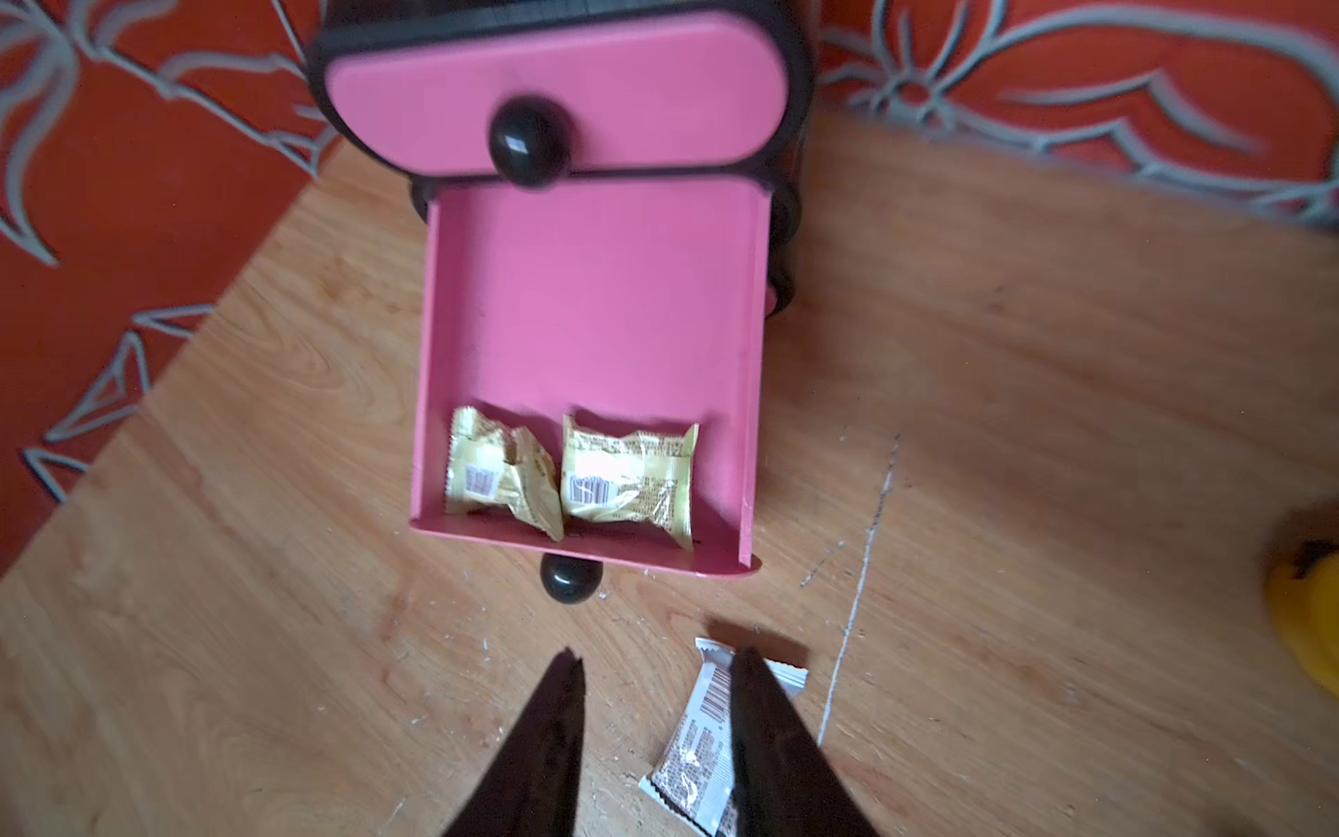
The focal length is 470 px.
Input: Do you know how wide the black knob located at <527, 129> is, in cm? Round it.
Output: 3 cm
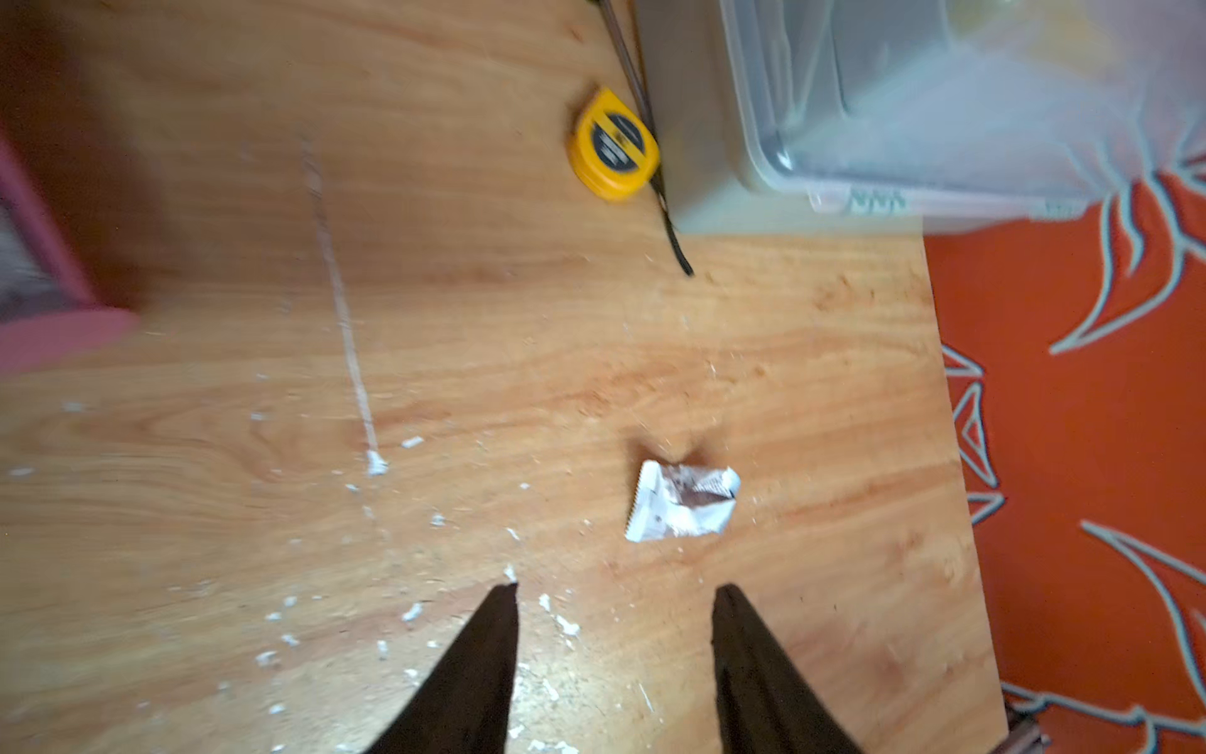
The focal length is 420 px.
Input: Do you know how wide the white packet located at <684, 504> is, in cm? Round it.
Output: 4 cm
